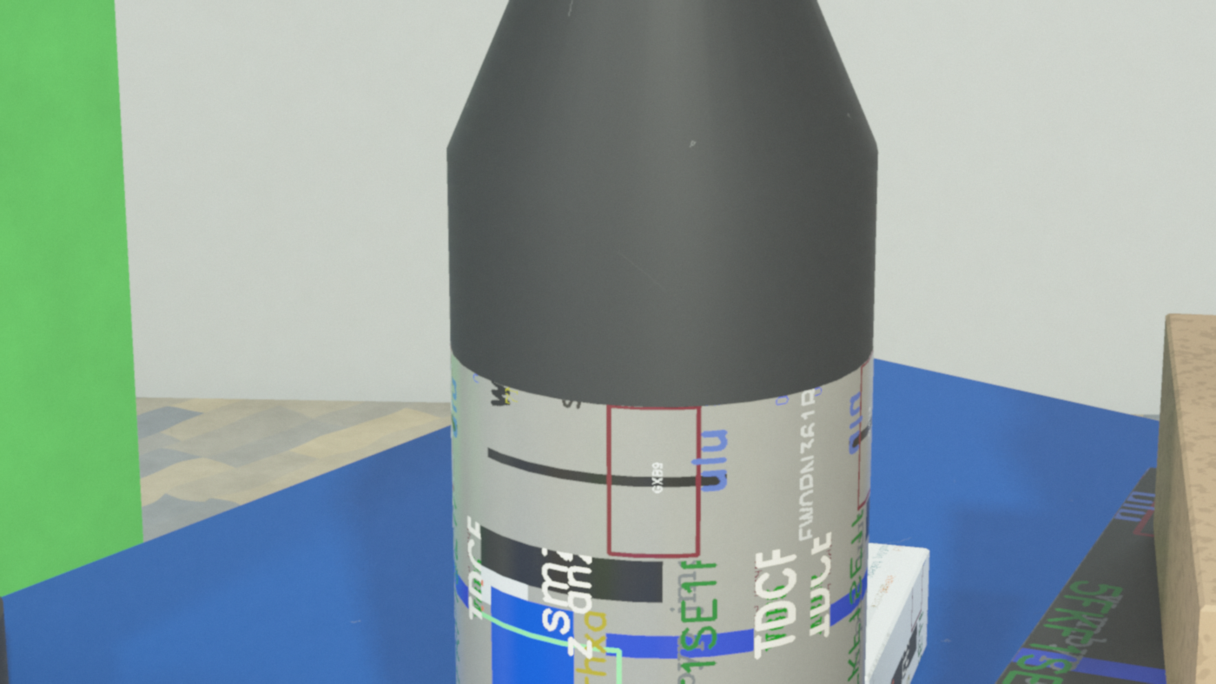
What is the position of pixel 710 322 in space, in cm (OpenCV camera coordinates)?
(1.7, -0.3, 47.9)

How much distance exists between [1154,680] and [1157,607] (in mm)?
37

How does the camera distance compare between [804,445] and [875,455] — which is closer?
[804,445]

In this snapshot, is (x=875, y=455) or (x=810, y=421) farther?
(x=875, y=455)

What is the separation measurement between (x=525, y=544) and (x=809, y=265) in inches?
2.74

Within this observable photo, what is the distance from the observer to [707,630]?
0.49 metres

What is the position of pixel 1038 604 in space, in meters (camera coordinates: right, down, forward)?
(0.118, 0.072, 0.793)

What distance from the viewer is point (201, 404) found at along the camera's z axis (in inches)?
125.53

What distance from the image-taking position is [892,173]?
308.7cm

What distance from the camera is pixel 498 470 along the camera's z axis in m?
0.50

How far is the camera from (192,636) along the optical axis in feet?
2.53

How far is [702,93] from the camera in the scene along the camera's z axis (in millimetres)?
475

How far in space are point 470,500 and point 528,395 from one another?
0.03 meters

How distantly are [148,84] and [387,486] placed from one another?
2.29 meters

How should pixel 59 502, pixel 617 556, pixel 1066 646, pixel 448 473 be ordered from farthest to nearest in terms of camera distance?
pixel 59 502 → pixel 448 473 → pixel 1066 646 → pixel 617 556

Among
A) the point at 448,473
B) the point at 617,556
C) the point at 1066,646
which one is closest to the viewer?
the point at 617,556

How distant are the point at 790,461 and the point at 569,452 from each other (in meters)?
0.04

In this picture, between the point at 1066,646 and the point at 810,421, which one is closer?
the point at 810,421

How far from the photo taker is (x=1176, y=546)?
1.759ft

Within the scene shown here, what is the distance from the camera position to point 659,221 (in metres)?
0.47

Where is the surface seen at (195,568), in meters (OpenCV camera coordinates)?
(-0.117, 0.064, 0.820)

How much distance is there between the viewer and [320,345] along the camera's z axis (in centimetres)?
318.4

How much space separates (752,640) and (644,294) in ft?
0.22
